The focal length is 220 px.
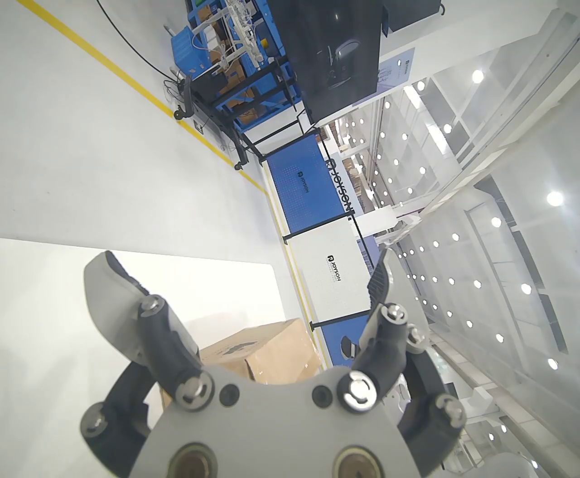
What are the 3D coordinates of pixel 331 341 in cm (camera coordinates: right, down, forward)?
(74.4, 136.6, 297.4)

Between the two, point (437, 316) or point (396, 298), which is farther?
point (437, 316)

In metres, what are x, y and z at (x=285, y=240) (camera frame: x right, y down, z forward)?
(0.120, -0.033, 3.277)

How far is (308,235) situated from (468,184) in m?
5.209

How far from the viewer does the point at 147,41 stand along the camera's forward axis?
1859mm

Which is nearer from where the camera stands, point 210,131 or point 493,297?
point 210,131

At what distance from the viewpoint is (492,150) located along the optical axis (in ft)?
13.525

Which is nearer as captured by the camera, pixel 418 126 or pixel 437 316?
pixel 418 126

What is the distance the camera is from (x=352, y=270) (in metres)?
2.913

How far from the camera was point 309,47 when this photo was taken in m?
1.709

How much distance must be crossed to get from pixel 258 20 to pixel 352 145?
4.902 meters

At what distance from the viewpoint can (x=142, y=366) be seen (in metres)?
0.082

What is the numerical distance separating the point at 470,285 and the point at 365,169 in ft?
15.698

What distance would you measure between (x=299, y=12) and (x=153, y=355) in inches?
85.58

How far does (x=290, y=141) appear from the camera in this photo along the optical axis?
3.330 m

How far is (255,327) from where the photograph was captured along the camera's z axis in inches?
21.61

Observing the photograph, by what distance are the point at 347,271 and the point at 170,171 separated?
240.2 centimetres

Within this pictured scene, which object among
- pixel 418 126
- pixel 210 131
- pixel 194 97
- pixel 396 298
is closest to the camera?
pixel 396 298

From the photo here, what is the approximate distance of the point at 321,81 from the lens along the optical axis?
207.7cm

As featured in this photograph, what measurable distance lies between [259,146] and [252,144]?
9.63 inches

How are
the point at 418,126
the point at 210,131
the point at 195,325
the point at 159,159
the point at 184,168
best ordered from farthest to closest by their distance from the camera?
the point at 418,126
the point at 210,131
the point at 184,168
the point at 159,159
the point at 195,325

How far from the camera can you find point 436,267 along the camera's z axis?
7.453 m

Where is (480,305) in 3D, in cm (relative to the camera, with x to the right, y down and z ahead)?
(597.7, 185.0, 602.9)
